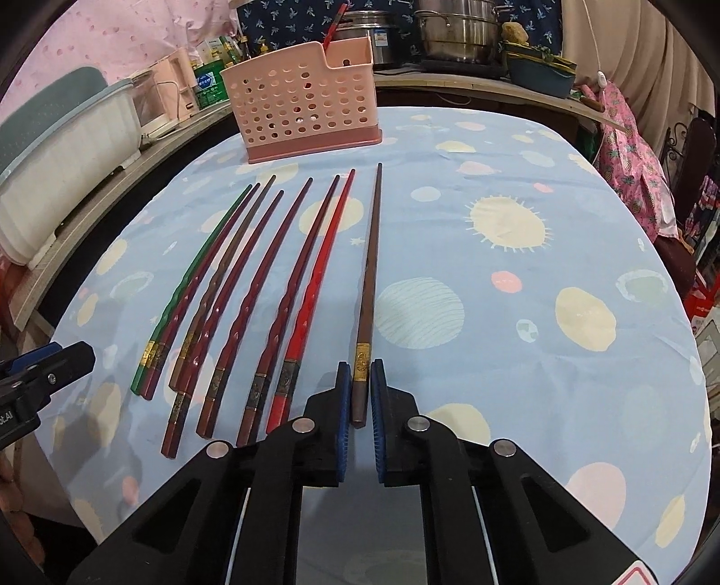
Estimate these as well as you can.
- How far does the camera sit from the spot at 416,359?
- Maybe 131mm.
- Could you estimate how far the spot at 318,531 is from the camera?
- Approximately 86mm.
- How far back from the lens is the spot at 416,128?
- Somewhere near 330mm.
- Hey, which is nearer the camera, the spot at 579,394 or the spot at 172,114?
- Pretty sure it's the spot at 579,394.
